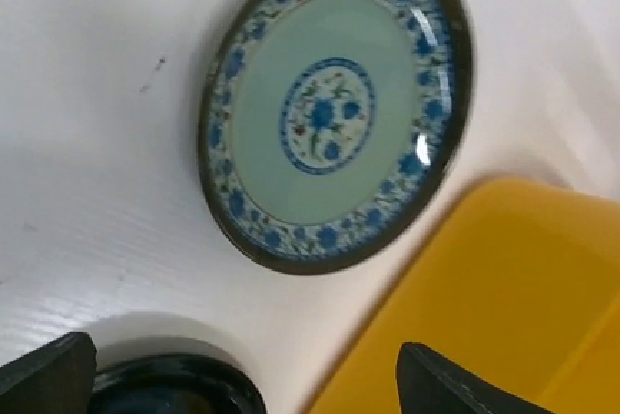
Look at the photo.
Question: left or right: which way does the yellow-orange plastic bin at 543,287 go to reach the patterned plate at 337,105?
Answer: left

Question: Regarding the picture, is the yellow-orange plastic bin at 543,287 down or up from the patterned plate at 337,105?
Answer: down

